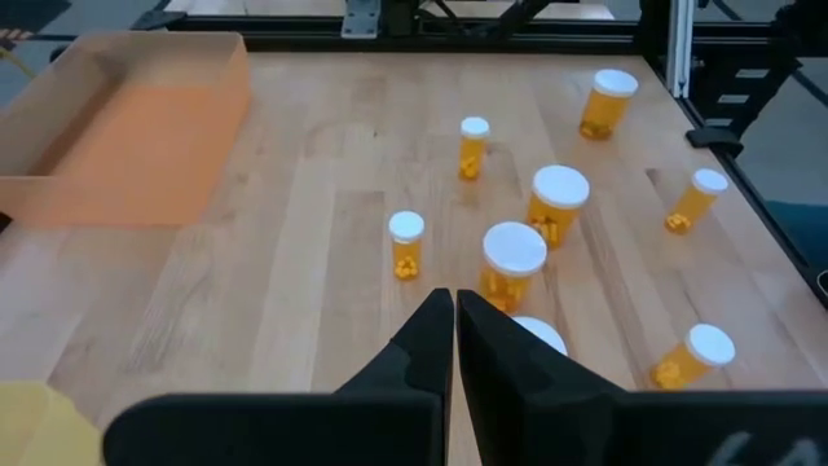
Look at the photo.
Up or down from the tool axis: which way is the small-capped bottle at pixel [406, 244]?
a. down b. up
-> a
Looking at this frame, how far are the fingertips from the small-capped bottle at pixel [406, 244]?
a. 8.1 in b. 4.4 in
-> a
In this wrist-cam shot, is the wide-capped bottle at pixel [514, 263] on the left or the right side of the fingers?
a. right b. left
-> a
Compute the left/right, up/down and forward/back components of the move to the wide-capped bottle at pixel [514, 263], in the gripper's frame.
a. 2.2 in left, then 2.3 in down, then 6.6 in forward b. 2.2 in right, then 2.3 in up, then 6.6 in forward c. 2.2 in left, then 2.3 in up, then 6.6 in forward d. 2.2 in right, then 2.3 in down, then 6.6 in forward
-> d
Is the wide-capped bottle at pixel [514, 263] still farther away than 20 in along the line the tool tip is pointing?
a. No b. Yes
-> a
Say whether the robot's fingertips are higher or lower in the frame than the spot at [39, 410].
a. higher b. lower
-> a
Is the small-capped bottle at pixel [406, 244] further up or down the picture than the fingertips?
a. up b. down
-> a
